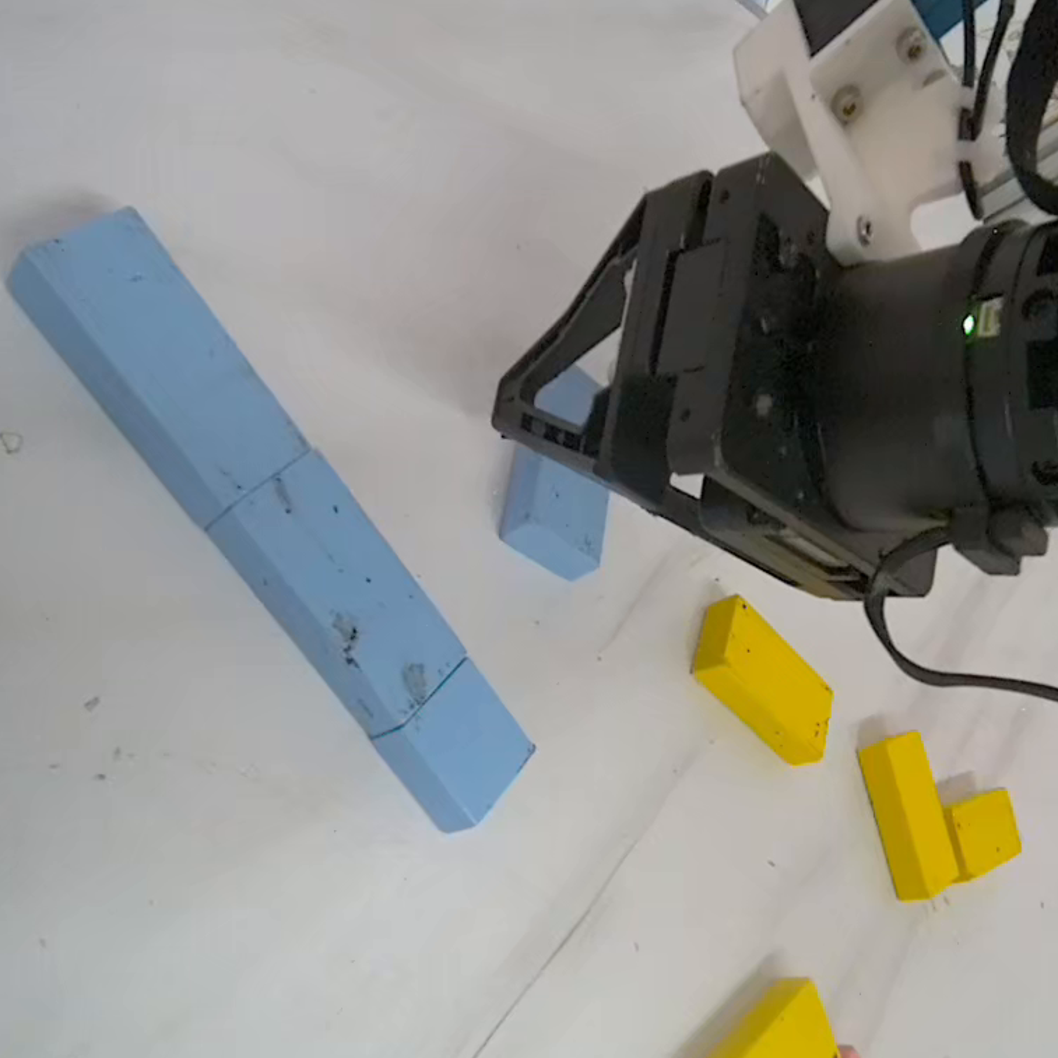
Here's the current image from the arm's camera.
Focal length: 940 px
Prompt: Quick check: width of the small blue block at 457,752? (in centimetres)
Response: 3.1

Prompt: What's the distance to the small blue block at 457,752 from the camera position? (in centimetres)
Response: 23.1

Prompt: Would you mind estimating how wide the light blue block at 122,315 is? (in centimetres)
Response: 3.0

